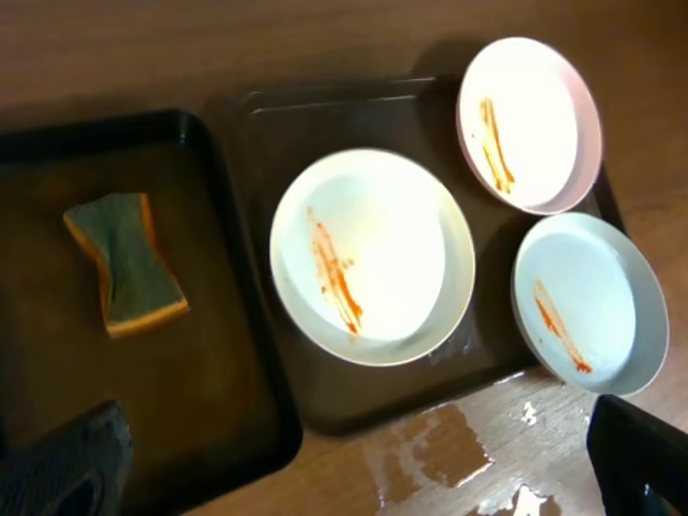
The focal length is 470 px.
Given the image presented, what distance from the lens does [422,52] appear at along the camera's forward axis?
0.481m

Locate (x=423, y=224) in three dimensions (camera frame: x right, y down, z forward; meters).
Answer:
(0.075, -0.032, 0.437)

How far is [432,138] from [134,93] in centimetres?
27.0

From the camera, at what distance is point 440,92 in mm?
477

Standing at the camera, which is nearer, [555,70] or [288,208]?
[288,208]

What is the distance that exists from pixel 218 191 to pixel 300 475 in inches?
9.07

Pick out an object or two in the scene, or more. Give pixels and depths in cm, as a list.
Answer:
- cream plate (373,257): 41.4 cm
- sponge (123,264): 33.2 cm

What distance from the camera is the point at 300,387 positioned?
0.371m

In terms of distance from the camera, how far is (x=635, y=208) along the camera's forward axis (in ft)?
1.741

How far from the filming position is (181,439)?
0.339 metres

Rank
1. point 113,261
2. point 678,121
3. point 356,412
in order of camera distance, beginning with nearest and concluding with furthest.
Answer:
point 113,261, point 356,412, point 678,121

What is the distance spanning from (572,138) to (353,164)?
27.6cm

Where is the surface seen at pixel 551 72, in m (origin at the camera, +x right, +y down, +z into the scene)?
(0.232, -0.208, 0.509)

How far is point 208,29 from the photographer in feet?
1.361

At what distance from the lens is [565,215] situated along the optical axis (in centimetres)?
47.1

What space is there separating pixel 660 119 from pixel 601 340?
12.52 inches

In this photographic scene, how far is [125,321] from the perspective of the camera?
0.327 m

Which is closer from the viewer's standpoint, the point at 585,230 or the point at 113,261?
the point at 113,261
